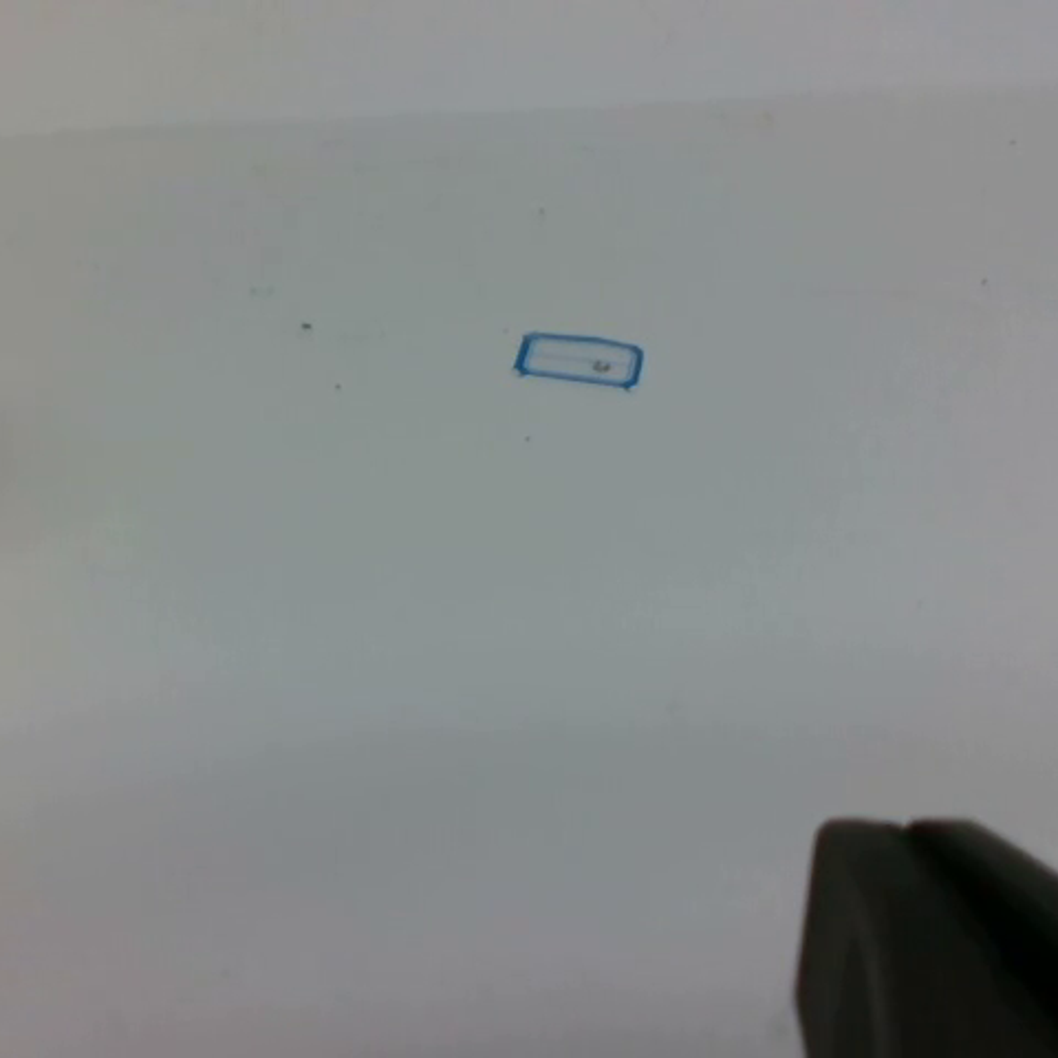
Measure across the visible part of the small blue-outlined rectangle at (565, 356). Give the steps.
Actual size ≈ 3.9 cm
Opposite edges: (520, 350), (640, 367)
Apparent size = √((640 - 520)² + (367 - 350)²) = 121 px
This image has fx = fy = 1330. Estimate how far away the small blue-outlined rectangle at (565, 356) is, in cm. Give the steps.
Depth = focal length · actual size / apparent size = 1330 · 3.9 / 121 = 42.9 cm
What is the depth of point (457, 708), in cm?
31.8
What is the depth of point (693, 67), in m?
0.59
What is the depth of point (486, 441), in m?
0.40
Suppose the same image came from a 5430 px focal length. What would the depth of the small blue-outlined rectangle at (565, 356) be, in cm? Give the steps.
Depth = focal length · actual size / apparent size = 5430 · 3.9 / 121 = 175.0 cm
